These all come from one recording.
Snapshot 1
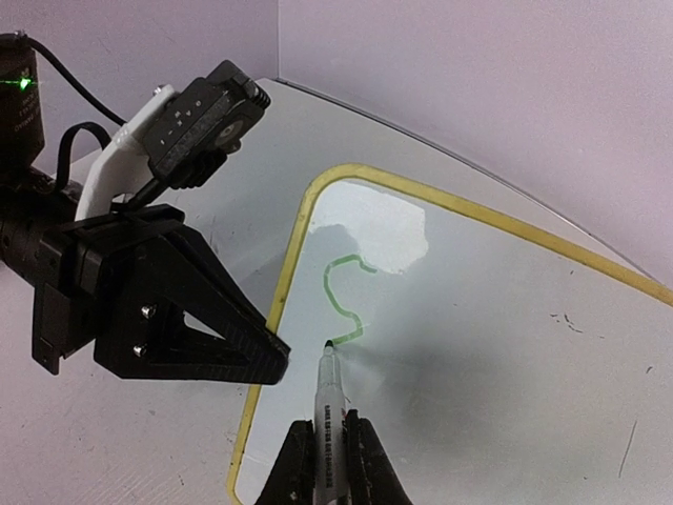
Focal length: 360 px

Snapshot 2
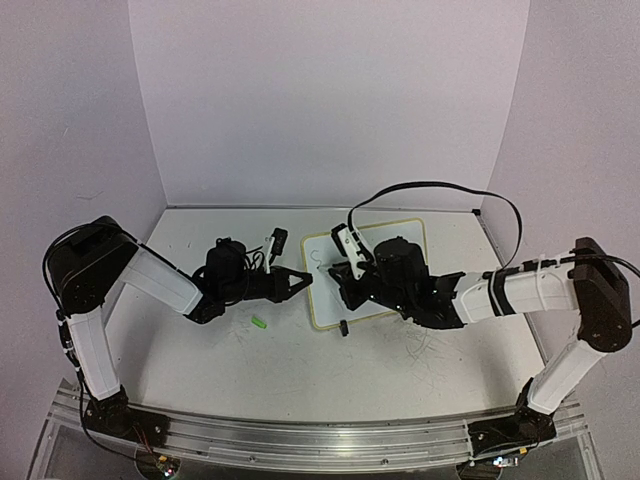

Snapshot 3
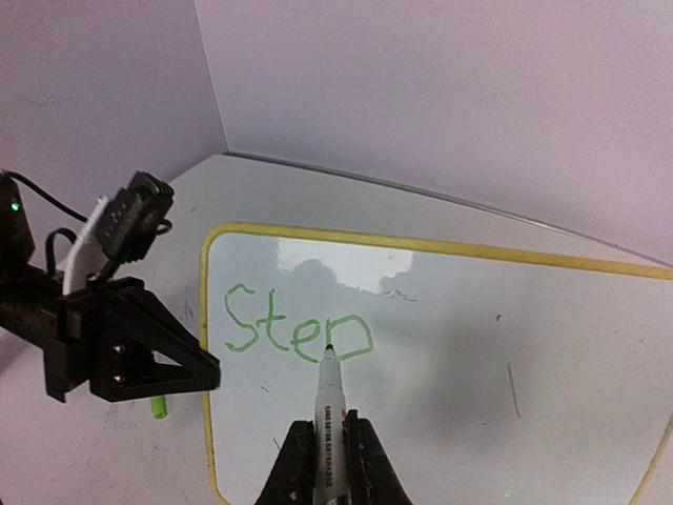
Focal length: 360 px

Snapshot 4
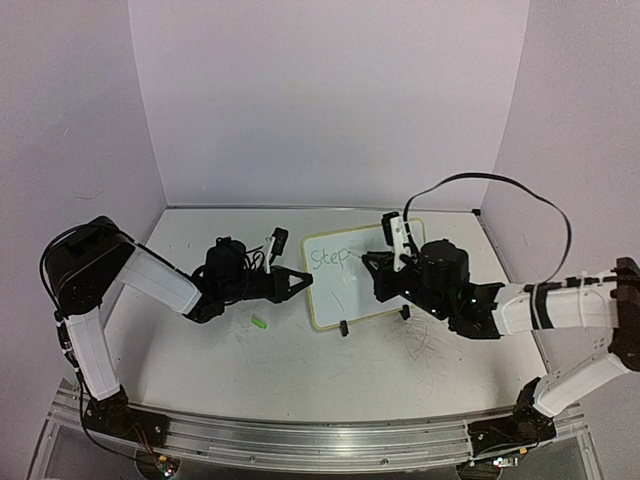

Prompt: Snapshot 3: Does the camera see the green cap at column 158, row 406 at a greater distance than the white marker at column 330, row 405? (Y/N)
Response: Y.

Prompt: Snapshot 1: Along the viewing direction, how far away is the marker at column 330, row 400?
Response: Relative to the camera, the marker at column 330, row 400 sits at a depth of 0.094 metres.

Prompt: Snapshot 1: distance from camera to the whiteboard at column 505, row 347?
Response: The estimated depth of the whiteboard at column 505, row 347 from the camera is 0.126 metres.

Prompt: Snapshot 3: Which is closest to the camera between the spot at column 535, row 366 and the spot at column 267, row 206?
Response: Weighing the spot at column 535, row 366 against the spot at column 267, row 206 for camera distance, the nearer is the spot at column 535, row 366.

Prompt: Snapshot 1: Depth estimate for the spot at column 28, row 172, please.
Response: The distance between the lens and the spot at column 28, row 172 is 0.138 metres.

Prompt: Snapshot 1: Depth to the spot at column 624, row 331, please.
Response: Looking through the camera, the spot at column 624, row 331 is about 0.108 metres away.

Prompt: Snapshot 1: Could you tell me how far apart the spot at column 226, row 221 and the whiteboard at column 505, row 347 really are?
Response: The straight-line distance between the spot at column 226, row 221 and the whiteboard at column 505, row 347 is 0.338 metres.

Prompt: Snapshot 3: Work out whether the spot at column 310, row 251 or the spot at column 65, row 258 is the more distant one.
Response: Depth comparison of the spot at column 310, row 251 and the spot at column 65, row 258: the farther is the spot at column 65, row 258.

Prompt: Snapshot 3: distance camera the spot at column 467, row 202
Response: In camera coordinates, the spot at column 467, row 202 has a depth of 0.579 metres.

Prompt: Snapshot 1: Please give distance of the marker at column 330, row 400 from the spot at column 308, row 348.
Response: A straight line from the marker at column 330, row 400 to the spot at column 308, row 348 would be 0.059 metres long.

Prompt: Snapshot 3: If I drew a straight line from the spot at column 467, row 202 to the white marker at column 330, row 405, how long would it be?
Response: The white marker at column 330, row 405 lies at a distance from the spot at column 467, row 202 of about 0.554 metres.

